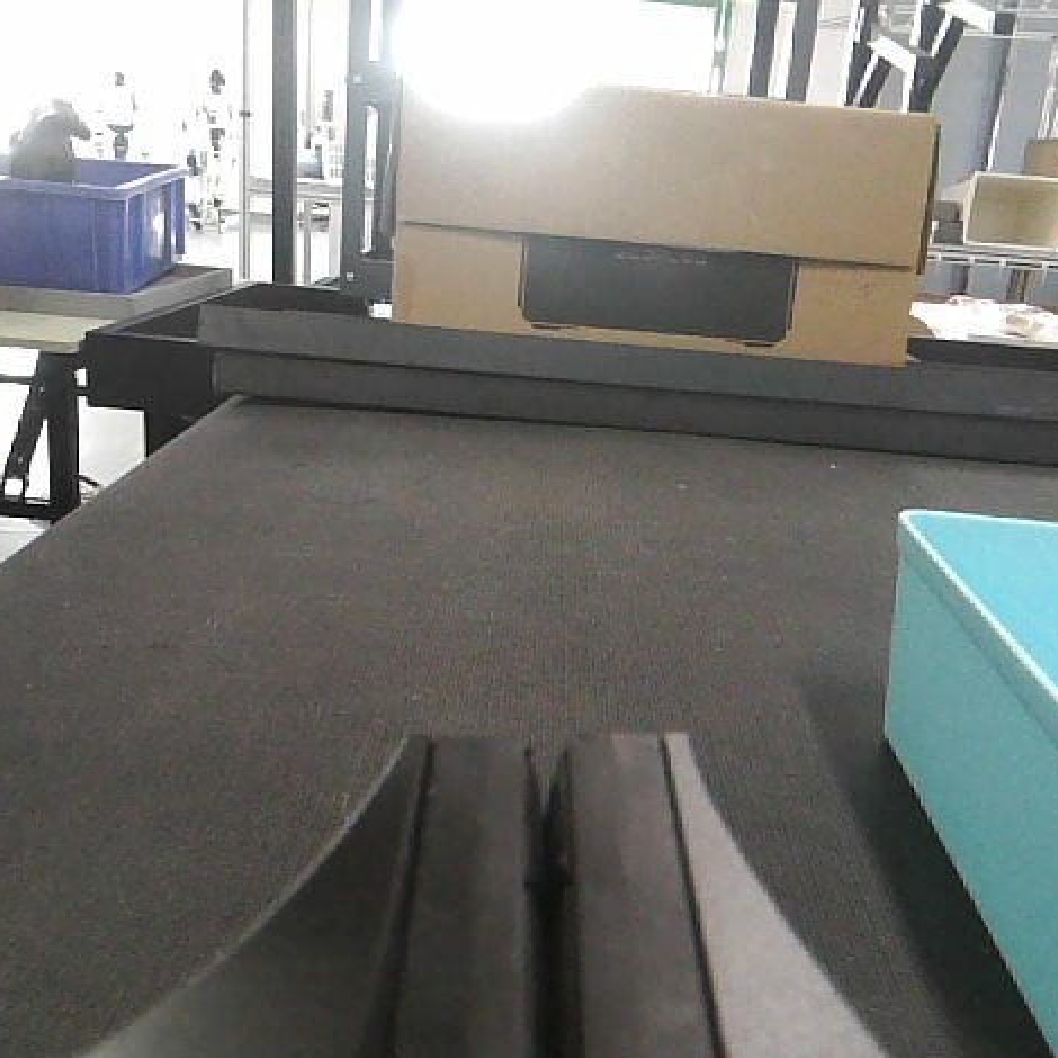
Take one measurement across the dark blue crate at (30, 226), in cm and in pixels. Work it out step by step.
True size ≈ 13.6 cm
Opposite edges: (30, 288), (31, 182)
Size in pixels = √((31 - 30)² + (288 - 182)²) = 106 px
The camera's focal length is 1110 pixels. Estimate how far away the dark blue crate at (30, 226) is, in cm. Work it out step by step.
Depth = focal length × true size / size in pixels = 1110 × 13.6 / 106 = 142.4 cm
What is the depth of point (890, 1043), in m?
0.315
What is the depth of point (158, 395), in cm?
133.3
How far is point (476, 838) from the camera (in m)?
0.090
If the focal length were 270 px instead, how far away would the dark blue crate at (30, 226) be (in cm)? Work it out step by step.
Depth = focal length × true size / size in pixels = 270 × 13.6 / 106 = 34.6 cm
